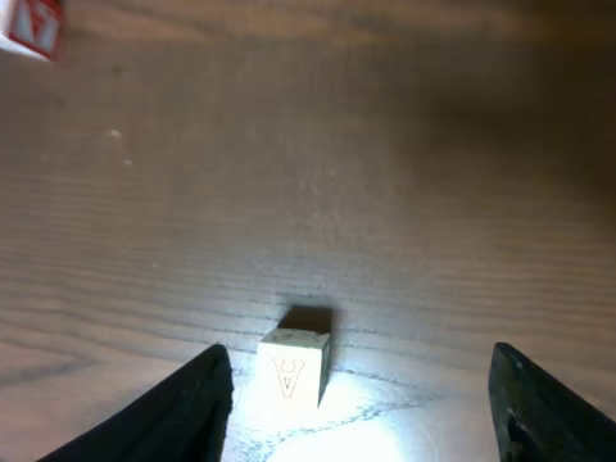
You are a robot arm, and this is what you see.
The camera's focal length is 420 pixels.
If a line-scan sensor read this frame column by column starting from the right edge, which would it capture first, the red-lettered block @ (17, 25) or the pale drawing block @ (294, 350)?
the pale drawing block
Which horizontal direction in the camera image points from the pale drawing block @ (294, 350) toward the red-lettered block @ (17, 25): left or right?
left
